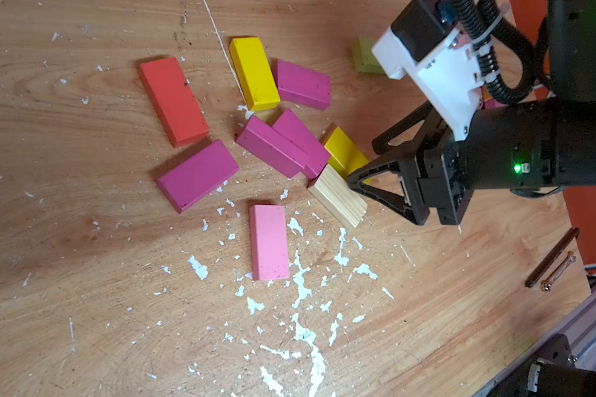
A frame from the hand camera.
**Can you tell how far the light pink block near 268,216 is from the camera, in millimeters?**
276 mm.

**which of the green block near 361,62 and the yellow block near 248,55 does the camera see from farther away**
Farther: the green block

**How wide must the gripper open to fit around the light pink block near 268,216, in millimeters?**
About 31 mm, judging by the image.

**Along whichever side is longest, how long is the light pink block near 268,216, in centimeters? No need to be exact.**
6 cm end to end.

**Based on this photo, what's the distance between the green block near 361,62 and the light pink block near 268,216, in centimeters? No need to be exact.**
They're about 21 cm apart.

